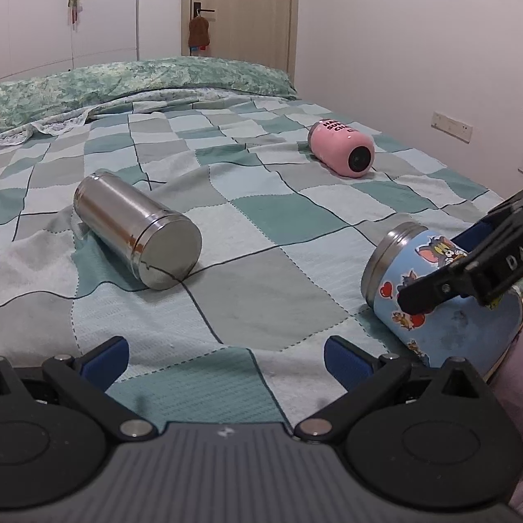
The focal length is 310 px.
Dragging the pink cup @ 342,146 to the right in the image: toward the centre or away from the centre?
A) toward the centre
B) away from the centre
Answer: B
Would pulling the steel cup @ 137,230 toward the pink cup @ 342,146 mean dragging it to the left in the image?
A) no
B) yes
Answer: A
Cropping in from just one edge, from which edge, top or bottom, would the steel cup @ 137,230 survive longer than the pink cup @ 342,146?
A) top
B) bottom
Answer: A
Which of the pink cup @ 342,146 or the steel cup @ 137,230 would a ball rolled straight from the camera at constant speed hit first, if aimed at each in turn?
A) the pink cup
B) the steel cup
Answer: B
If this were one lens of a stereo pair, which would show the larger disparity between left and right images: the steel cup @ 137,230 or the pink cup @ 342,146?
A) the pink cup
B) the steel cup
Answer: B
